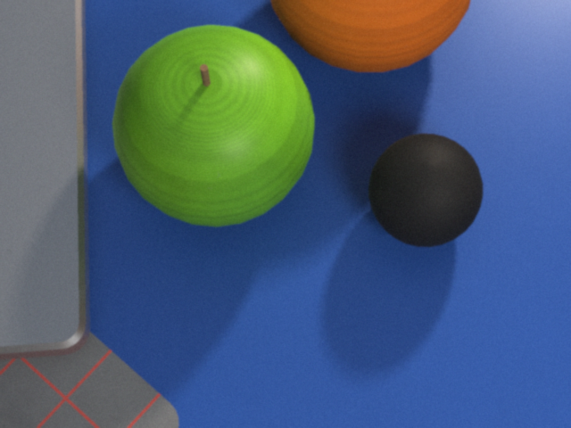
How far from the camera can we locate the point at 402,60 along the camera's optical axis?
403mm

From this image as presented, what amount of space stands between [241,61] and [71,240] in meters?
0.091

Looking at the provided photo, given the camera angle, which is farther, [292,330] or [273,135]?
[292,330]

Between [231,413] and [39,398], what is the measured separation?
0.067 metres

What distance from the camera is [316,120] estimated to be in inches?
16.92

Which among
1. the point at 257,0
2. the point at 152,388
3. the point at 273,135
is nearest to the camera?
the point at 273,135

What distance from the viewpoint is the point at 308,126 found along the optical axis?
15.04 inches

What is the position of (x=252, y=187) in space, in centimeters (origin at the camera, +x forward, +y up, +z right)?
(37.1, 0.9, -1.1)

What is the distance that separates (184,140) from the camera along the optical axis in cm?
36.2

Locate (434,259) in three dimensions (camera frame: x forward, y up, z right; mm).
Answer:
(409, -16, 54)

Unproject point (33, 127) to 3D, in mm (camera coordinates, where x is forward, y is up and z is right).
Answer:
(417, 32, -93)

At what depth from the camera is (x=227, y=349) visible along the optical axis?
398 millimetres

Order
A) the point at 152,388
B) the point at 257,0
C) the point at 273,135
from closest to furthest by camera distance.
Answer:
the point at 273,135, the point at 152,388, the point at 257,0

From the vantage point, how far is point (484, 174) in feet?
1.381

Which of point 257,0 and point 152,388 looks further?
point 257,0

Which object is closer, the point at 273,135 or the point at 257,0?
the point at 273,135

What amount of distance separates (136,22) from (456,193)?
5.91 inches

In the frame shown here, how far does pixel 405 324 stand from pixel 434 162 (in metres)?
0.060

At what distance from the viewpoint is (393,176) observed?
1.255ft

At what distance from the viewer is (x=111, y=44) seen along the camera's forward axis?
0.443m

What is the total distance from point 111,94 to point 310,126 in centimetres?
9.2

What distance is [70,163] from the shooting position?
0.412 meters

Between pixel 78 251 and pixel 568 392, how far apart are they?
177 millimetres
